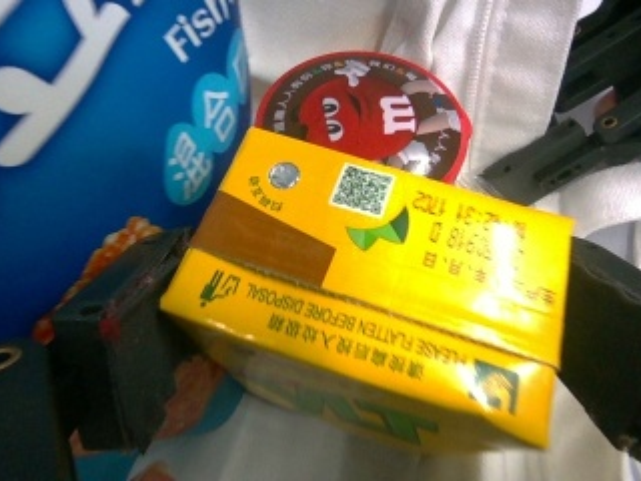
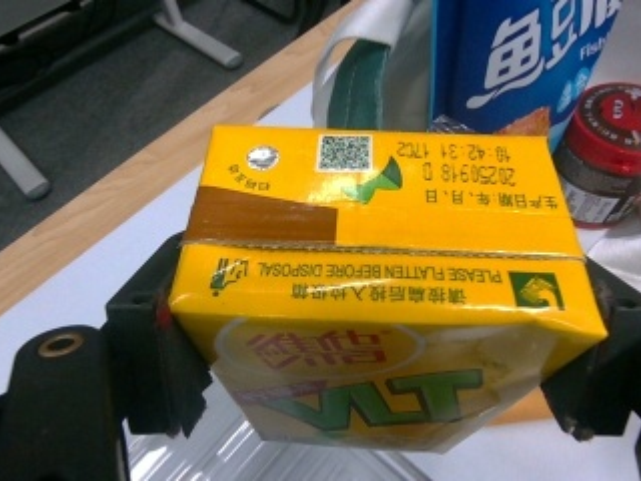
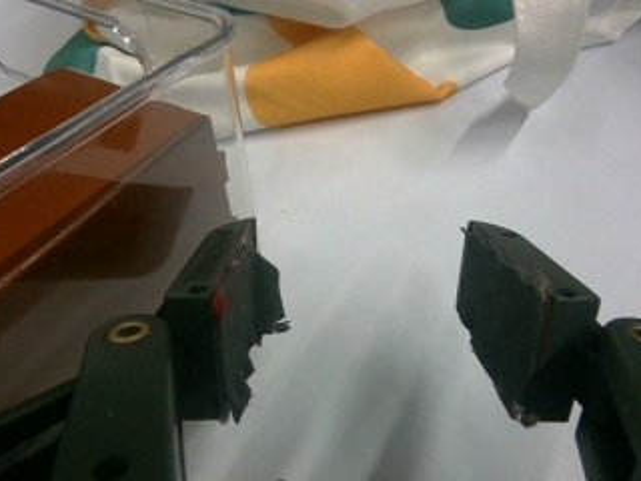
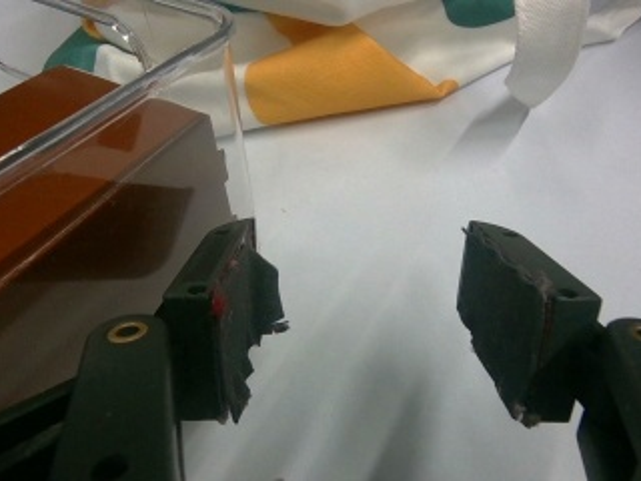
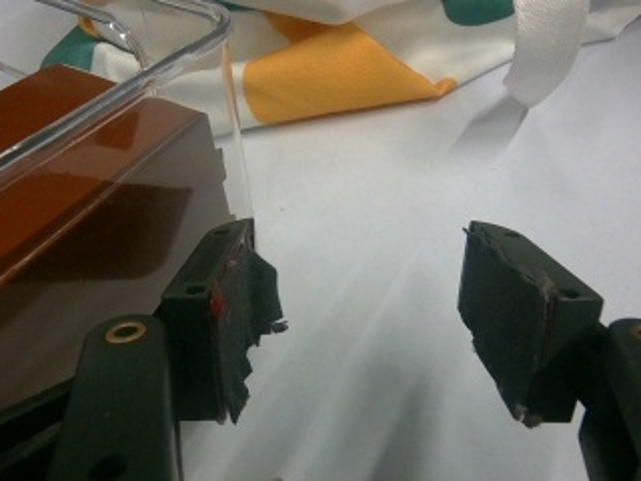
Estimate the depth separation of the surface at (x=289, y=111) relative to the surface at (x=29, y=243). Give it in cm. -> Roughly 11cm.
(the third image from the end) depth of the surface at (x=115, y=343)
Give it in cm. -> Close to 6cm.
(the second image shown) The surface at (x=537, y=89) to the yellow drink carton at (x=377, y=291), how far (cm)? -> approx 19cm
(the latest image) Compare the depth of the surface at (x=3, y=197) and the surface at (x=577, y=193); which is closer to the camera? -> Going with the surface at (x=3, y=197).
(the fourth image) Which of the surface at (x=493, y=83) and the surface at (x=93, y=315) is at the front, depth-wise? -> The surface at (x=93, y=315) is in front.
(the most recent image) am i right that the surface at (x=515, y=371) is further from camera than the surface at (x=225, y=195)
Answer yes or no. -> no
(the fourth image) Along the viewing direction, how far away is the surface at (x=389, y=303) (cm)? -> 14cm.
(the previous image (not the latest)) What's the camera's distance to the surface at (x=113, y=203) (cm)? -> I'd estimate 8cm.
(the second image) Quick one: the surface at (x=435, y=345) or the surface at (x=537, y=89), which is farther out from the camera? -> My answer is the surface at (x=537, y=89).
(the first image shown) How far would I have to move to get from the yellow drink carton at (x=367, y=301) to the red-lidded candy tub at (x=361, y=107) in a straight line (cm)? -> Approximately 8cm.
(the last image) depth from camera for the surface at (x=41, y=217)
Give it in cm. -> Somewhere near 7cm.
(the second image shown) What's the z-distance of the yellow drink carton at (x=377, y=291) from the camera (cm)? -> The camera is 7cm from the yellow drink carton at (x=377, y=291).
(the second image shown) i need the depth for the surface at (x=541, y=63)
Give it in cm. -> Approximately 20cm.
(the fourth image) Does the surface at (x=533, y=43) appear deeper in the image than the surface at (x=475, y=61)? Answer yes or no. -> no
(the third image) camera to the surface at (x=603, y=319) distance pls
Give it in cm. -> That's 13cm.
